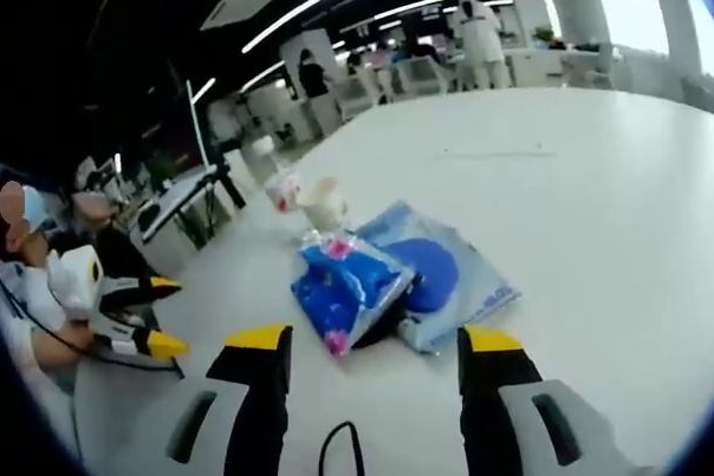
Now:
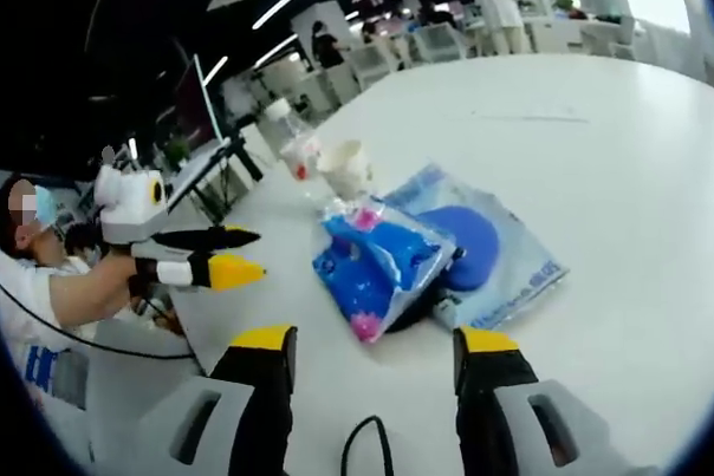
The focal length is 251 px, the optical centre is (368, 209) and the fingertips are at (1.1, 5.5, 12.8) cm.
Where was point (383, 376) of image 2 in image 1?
[351, 387]
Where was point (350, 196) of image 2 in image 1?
[326, 228]
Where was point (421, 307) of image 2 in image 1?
[385, 326]
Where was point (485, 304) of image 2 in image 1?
[442, 323]
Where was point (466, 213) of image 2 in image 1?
[428, 244]
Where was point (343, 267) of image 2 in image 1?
[318, 291]
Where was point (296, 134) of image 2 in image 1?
[278, 169]
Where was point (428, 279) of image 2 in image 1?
[388, 299]
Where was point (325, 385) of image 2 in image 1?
[301, 394]
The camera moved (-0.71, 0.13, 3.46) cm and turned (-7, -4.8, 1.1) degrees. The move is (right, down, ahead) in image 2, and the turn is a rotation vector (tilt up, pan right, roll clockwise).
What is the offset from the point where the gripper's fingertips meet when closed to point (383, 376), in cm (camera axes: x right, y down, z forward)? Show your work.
Match in image 1: (351, 387)
Lens distortion: too large to triangulate
Depth ≈ 17.1 cm
Right of the camera ≈ 1.2 cm
Down from the camera ≈ 13.6 cm
Offset = (right, down, depth) - fingertips = (1.2, 13.6, 17.1) - (1.1, 5.5, 12.8) = (0.1, 8.1, 4.3) cm
Would closing now pinch that exact spot? no
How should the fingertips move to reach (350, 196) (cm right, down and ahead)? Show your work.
Match in image 1: (326, 228)
Lens distortion: small
With the camera's turn undone = (326, 228) rotated by (7, 4.8, -1.1) degrees = (348, 198)
Disparity in x = 348 - 350 = -2 px, too small to triangulate
Depth ≈ 32.2 cm
Right of the camera = (x - centre x) × depth / focal length = (350 - 368) × 32.2 / 251 = -2.3 cm
Down from the camera = (y - centre y) × depth / focal length = (196 - 209) × 32.2 / 251 = -1.7 cm
Offset = (right, down, depth) - fingertips = (-2.3, -1.7, 32.2) - (1.1, 5.5, 12.8) = (-3.4, -7.2, 19.4) cm
Would closing now pinch that exact spot? no
